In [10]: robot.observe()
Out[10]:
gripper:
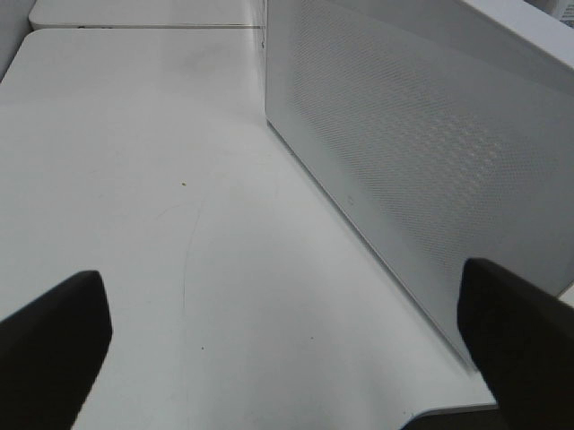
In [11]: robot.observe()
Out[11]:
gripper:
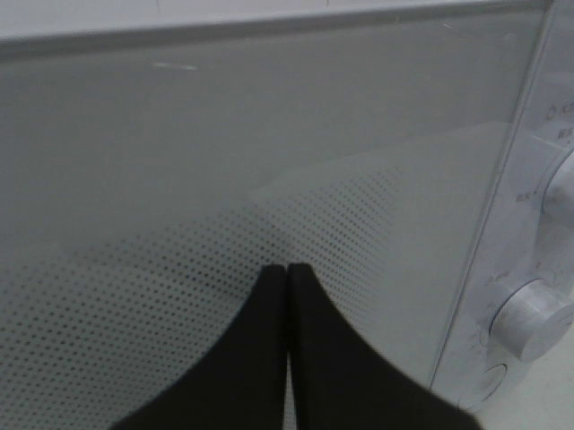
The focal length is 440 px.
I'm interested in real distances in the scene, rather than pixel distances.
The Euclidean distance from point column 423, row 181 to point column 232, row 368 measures 99 mm.
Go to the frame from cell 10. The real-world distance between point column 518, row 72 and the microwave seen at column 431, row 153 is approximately 87 mm.
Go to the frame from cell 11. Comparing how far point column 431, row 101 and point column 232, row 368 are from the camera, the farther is point column 431, row 101.
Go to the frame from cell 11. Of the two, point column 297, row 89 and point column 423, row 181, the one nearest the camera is point column 297, row 89.
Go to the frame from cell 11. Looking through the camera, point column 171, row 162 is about 100 mm away.
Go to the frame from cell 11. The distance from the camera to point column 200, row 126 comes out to 100 mm.
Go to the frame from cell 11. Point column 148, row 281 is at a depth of 111 mm.
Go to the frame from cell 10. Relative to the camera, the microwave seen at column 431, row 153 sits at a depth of 310 mm.
